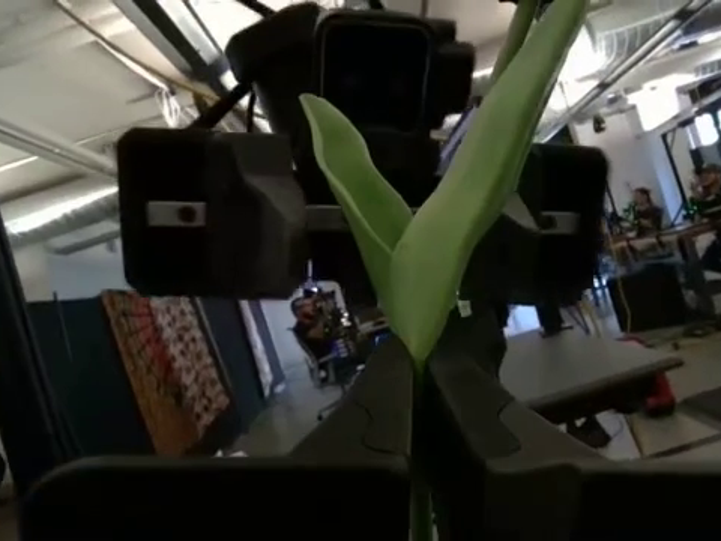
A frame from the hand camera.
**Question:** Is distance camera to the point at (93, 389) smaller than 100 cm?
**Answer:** no

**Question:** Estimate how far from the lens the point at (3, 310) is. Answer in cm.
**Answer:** The depth is 40.3 cm.

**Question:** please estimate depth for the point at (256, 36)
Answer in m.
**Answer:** Roughly 0.255 m.

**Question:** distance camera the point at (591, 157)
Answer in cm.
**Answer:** Its depth is about 19.1 cm.

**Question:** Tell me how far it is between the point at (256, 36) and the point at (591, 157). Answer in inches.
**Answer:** Around 7.0 in.

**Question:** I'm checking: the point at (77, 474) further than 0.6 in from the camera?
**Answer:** yes

